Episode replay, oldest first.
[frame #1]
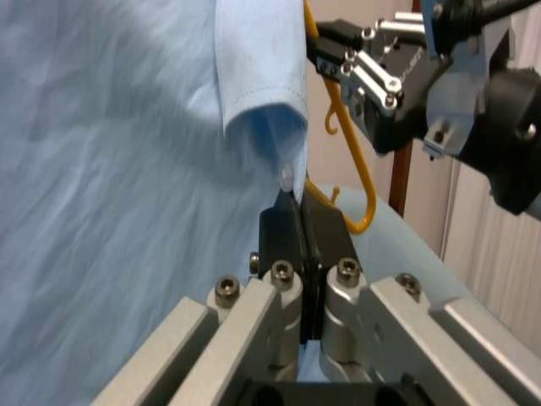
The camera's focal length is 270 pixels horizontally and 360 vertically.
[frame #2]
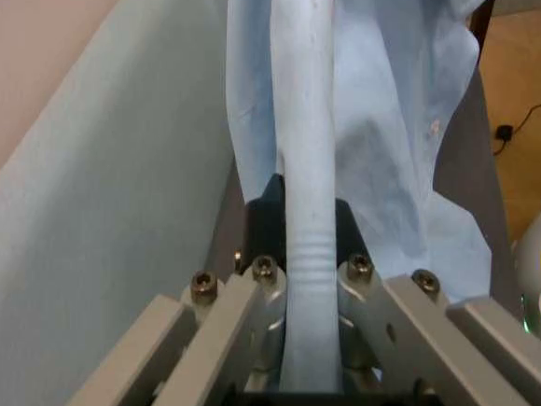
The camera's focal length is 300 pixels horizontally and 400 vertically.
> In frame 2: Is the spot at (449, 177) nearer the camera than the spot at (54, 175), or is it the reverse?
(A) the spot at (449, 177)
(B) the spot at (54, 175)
B
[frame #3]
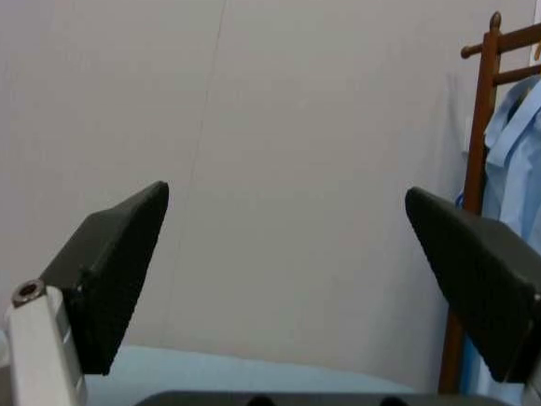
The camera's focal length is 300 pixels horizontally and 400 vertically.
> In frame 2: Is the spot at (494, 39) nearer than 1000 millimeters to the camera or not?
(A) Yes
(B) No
B
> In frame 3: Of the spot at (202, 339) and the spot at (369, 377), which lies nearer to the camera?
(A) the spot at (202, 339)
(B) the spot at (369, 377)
A
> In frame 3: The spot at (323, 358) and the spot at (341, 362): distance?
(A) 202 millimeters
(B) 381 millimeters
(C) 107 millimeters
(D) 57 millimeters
D
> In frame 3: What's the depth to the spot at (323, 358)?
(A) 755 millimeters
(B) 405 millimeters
A
